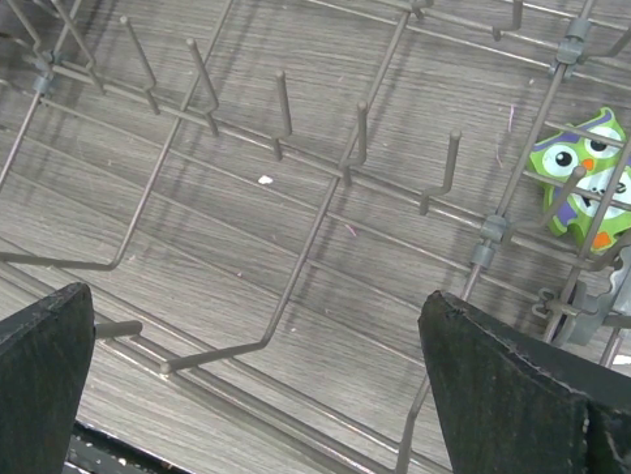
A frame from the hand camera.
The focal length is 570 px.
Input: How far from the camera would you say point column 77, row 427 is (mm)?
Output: 373 millimetres
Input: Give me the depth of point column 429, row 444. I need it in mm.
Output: 326 millimetres
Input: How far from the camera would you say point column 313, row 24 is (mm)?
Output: 372 millimetres
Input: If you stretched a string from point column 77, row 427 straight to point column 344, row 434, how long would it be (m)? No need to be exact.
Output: 0.18 metres
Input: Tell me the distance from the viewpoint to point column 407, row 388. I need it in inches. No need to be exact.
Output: 13 inches
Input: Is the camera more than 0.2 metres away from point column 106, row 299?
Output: yes
